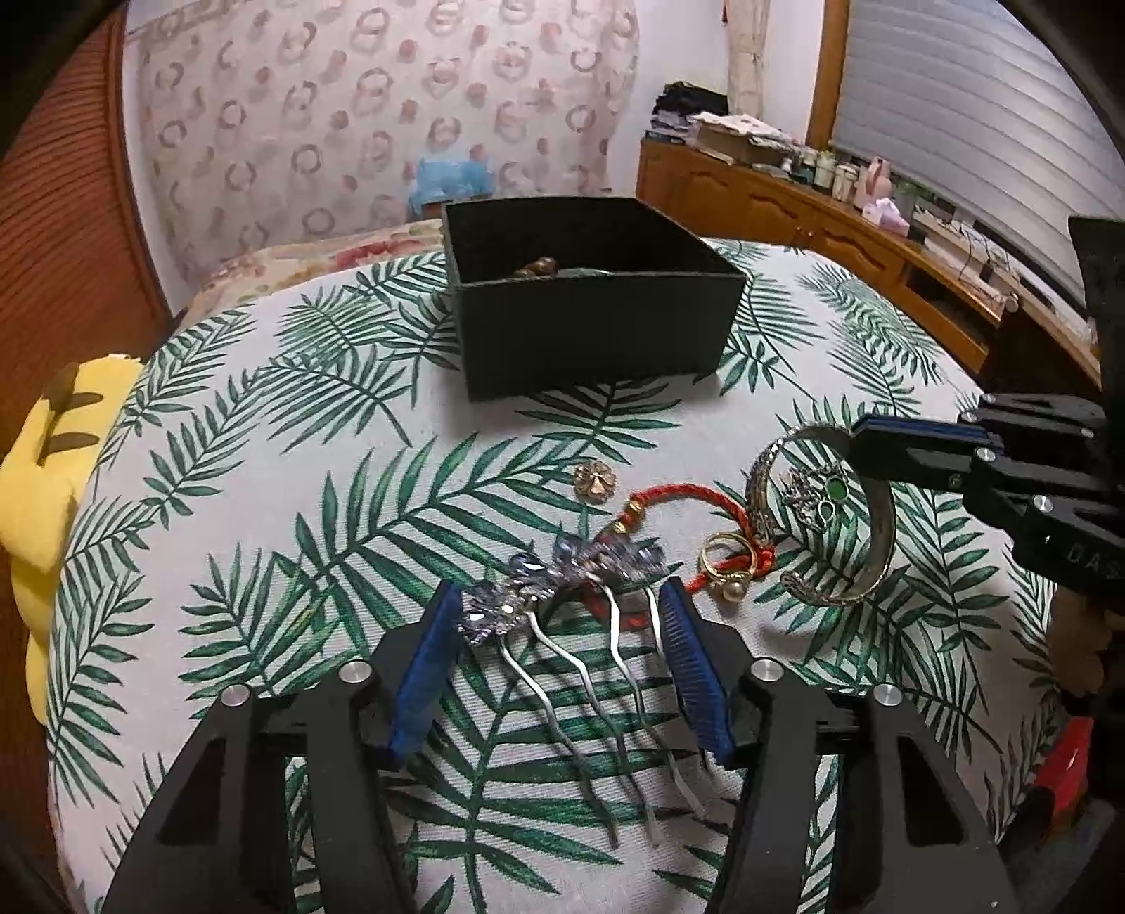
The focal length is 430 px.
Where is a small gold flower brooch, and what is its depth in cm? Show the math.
Position in the image: (595, 482)
Opposite edges: (594, 460), (594, 505)
Size in the image = 505 - 460 = 45 px
Actual size ≈ 1.7 cm
Distance = focal length * actual size / size in the image = 430 * 1.7 / 45 = 16.2 cm
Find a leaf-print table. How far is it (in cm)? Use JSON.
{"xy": [280, 450], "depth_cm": 16.3}
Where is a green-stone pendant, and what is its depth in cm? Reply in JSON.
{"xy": [819, 496], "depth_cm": 16.1}
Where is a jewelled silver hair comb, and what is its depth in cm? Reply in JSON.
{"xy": [562, 583], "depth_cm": 12.4}
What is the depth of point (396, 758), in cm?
6.3
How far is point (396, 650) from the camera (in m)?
0.09
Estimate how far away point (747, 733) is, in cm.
6.4
